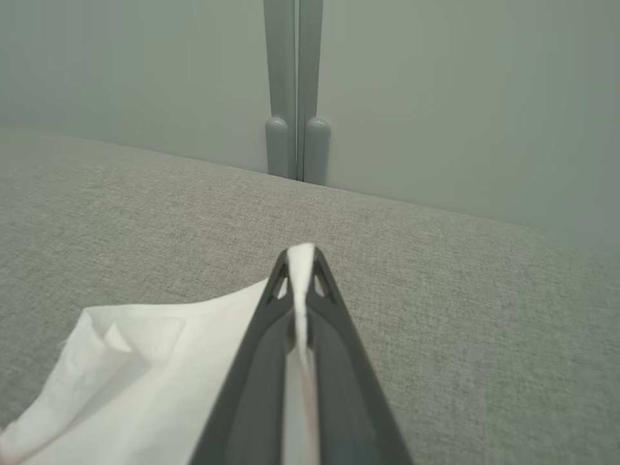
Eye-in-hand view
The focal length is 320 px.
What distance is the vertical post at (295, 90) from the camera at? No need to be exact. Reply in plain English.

Roughly 47 centimetres.

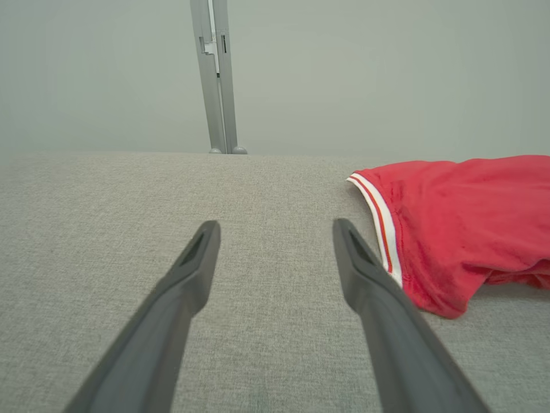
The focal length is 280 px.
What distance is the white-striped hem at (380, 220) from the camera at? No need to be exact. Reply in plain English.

Roughly 26 centimetres.

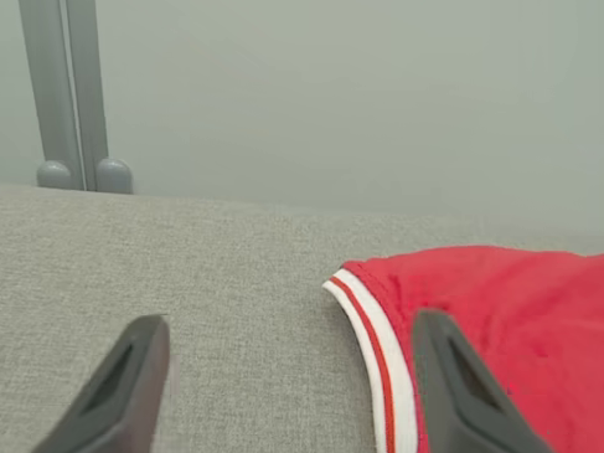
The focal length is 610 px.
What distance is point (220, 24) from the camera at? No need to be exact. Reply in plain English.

Roughly 64 centimetres.

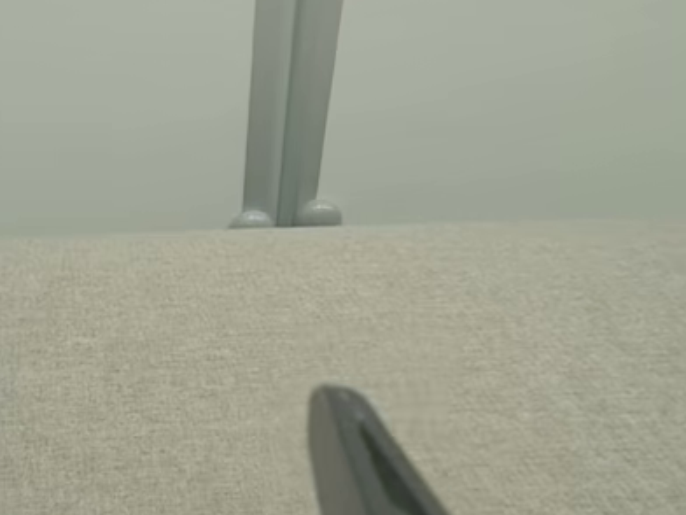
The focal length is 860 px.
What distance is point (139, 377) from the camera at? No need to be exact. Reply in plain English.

Roughly 30 centimetres.

